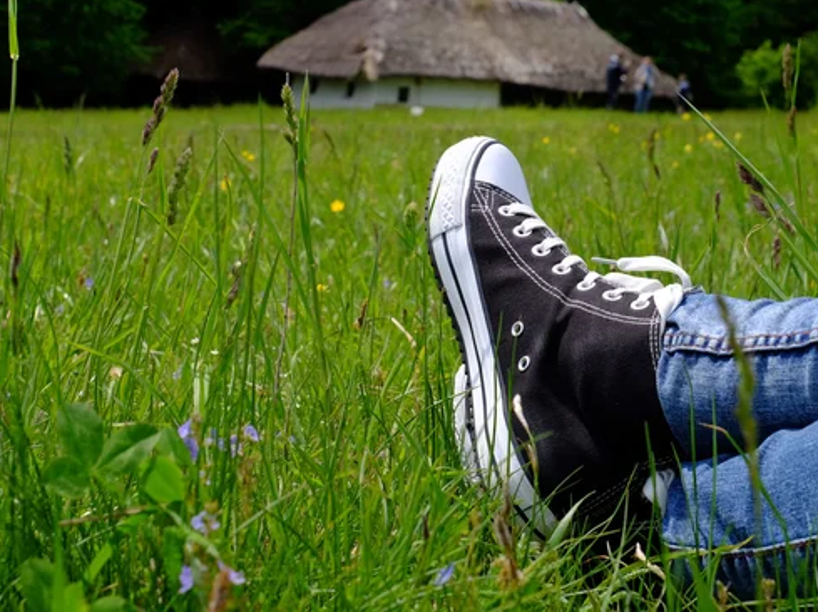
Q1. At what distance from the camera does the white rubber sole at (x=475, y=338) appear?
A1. Around 108.5 centimeters.

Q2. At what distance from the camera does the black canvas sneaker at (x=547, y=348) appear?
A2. Around 101.8 centimeters.

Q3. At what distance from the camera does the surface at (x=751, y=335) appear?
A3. Around 95.6 centimeters.

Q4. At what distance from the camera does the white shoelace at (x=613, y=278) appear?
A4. Around 107.1 centimeters.

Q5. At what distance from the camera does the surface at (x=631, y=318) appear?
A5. Around 99.0 centimeters.

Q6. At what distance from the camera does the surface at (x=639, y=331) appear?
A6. Around 97.9 centimeters.

